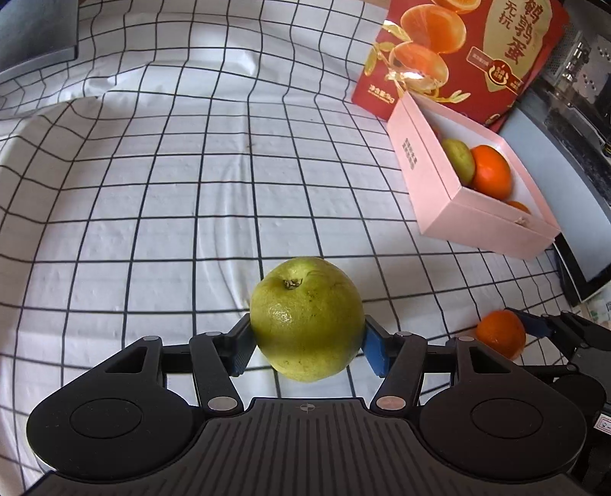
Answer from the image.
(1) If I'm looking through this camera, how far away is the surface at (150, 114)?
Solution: 273 mm
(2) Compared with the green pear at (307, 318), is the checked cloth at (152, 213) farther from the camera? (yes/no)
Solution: Yes
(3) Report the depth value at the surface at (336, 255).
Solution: 225 mm
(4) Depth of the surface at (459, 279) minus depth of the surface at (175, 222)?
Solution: 41 mm
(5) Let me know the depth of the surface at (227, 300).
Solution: 182 mm
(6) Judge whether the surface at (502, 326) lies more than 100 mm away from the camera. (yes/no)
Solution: Yes
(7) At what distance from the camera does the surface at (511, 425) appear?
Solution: 44 mm
